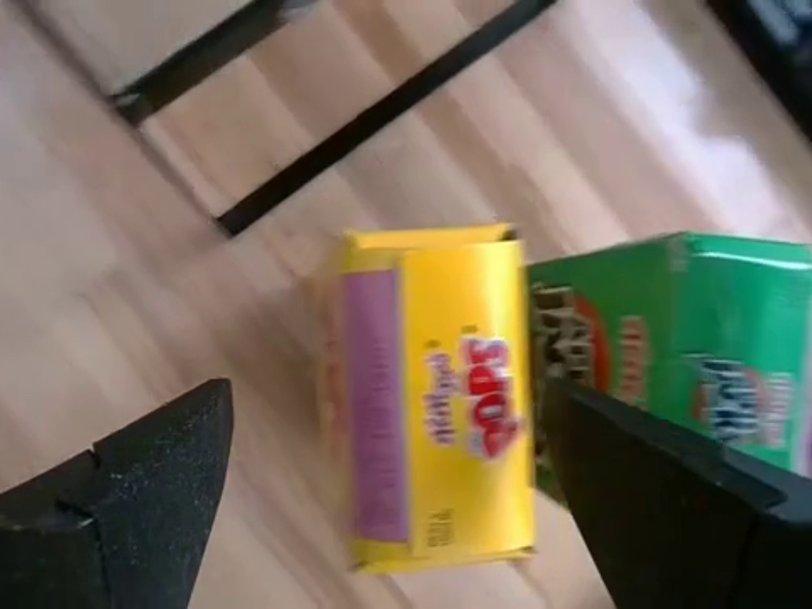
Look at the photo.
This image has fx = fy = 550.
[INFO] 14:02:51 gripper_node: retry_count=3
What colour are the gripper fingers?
The gripper fingers are black.
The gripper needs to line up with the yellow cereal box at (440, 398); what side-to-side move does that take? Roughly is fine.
1 centimeter to the right
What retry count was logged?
The logged retry count was 3.
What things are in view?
A yellow box, a green box, two black gripper fingers and some black strips on a wooden surface are in view.
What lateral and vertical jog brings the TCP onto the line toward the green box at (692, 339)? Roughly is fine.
7 centimeters to the right / 1 centimeter up
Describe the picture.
A gripper's two fingers reach toward small printed cartons lying on a light wood-grain surface, with dark strips near the top.
